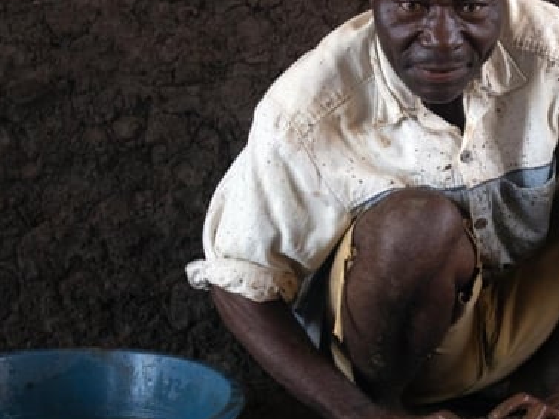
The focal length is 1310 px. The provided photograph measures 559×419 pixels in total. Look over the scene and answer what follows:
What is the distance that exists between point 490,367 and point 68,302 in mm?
987

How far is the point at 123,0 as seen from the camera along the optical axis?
2.88 meters

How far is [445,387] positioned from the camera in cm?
255

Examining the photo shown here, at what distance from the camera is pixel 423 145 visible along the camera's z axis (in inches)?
90.7

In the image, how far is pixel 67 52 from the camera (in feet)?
9.49

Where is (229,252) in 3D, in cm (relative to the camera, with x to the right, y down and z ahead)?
(-8, 7, 226)

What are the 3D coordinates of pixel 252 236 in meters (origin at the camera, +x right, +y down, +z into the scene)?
(-0.04, 0.05, 2.25)

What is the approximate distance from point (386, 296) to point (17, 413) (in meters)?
0.87

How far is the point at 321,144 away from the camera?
89.3 inches

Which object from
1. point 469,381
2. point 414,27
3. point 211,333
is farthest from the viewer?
point 211,333

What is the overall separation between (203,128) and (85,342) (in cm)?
55

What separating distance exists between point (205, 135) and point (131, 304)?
0.42m

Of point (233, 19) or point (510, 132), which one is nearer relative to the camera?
point (510, 132)

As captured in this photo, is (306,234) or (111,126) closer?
(306,234)

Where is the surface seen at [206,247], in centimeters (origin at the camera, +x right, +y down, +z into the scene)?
(-12, 7, 232)

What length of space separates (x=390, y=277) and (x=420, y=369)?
0.30 meters

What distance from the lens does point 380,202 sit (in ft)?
7.41

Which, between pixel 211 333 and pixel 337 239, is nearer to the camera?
pixel 337 239

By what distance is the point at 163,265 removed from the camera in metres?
2.99

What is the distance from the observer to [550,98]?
2289 millimetres

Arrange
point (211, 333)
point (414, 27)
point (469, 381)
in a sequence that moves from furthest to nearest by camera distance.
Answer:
point (211, 333) → point (469, 381) → point (414, 27)

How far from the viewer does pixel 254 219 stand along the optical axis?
88.3 inches

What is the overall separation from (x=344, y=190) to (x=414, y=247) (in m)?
0.19
